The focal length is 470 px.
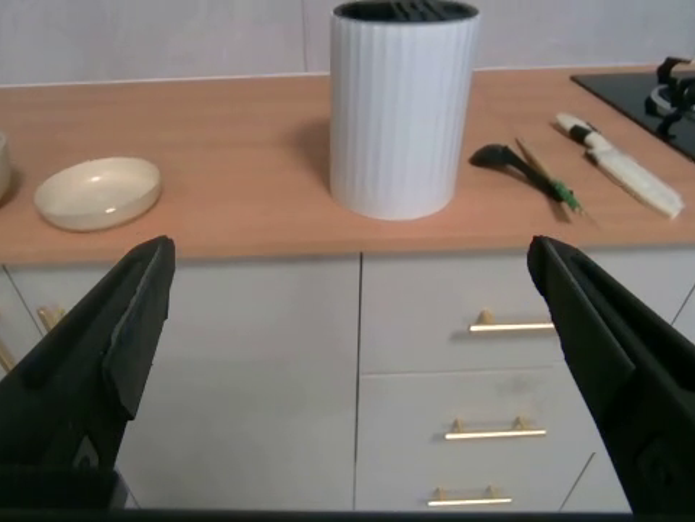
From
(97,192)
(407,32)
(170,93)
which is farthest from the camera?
(170,93)

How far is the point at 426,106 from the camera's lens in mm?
374

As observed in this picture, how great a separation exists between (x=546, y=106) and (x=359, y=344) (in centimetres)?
43.0

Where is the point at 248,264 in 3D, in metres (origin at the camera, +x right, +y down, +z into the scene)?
(-0.092, 0.003, 0.432)

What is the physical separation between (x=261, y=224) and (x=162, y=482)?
49.2 centimetres

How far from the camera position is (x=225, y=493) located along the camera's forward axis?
2.367 ft

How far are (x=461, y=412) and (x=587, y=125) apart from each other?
1.241ft

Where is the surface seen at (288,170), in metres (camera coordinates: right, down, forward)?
(-0.065, -0.099, 0.513)

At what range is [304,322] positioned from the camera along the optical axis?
48.6 cm

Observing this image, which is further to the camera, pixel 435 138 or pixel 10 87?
pixel 10 87

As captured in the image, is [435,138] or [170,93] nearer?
[435,138]

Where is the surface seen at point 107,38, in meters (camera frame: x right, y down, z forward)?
(-0.396, -0.367, 0.753)

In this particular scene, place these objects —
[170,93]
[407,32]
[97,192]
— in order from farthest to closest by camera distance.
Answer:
[170,93]
[97,192]
[407,32]

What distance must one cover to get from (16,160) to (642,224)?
2.245ft

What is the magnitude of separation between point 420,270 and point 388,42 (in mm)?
203

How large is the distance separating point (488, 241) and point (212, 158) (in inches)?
12.64

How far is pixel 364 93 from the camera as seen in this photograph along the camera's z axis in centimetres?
37.5

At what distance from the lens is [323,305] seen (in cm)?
47.2

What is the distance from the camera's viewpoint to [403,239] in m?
0.415

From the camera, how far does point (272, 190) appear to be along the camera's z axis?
47.8cm

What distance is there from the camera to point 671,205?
17.84 inches

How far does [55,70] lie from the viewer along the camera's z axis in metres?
0.781

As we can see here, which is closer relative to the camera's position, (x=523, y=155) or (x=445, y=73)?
(x=445, y=73)
